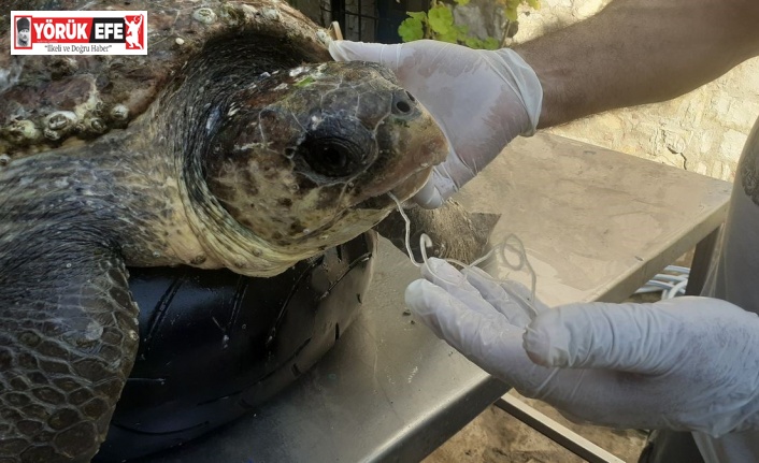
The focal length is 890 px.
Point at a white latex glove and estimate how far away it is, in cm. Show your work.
Pixel: (460, 100)
Edges: (331, 42), (512, 139)
Span in the image = sqrt((512 - 331)^2 + (139 - 42)^2) = 205 px
True span: about 14.4 cm
Distance from the camera = focal length * true span / span in the image = 890 * 14.4 / 205 = 62.5 cm
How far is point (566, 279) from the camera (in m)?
0.65
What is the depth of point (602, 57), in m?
0.68
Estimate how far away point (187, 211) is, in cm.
49.7
